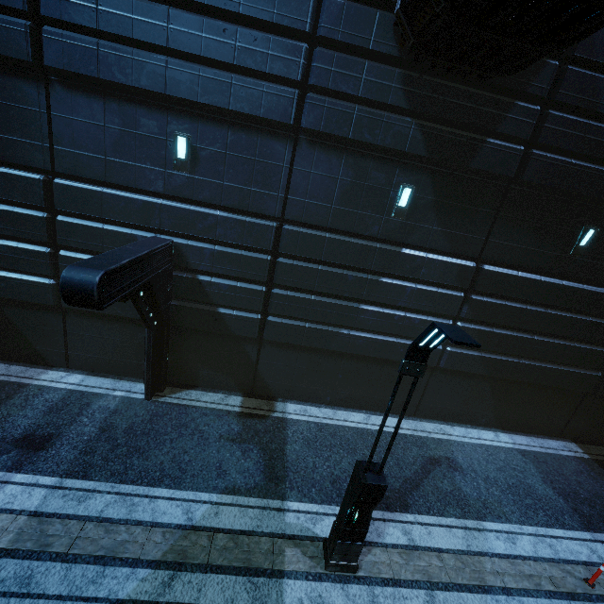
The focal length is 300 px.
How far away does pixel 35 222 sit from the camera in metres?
8.02

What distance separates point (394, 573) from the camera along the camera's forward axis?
245 inches

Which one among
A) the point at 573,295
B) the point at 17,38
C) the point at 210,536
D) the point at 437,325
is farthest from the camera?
the point at 573,295

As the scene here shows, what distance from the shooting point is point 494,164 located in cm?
799

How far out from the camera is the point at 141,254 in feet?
21.2

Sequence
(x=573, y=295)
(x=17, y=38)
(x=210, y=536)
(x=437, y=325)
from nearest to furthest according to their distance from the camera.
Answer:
1. (x=437, y=325)
2. (x=210, y=536)
3. (x=17, y=38)
4. (x=573, y=295)

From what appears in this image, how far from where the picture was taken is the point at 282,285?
896cm

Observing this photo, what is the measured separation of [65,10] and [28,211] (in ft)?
15.3

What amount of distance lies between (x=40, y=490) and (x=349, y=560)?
21.5ft

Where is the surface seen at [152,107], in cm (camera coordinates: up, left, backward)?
(478, 367, -741)

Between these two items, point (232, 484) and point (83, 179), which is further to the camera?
point (83, 179)

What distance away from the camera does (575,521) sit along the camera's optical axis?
27.3ft

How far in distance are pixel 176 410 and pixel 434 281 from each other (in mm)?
8733

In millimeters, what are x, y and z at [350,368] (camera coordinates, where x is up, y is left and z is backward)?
(-2267, -1656, -10289)

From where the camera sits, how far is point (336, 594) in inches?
225

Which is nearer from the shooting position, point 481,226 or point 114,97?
point 114,97

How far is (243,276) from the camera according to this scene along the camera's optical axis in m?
8.78

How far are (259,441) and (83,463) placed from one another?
4.21m

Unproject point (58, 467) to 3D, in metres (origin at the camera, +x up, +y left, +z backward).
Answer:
(-3.76, 5.54, -6.86)

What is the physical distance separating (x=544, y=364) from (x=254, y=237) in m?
10.6

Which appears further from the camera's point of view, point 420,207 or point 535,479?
point 535,479

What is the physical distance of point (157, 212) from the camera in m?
8.07

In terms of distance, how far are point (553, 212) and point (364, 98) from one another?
250 inches
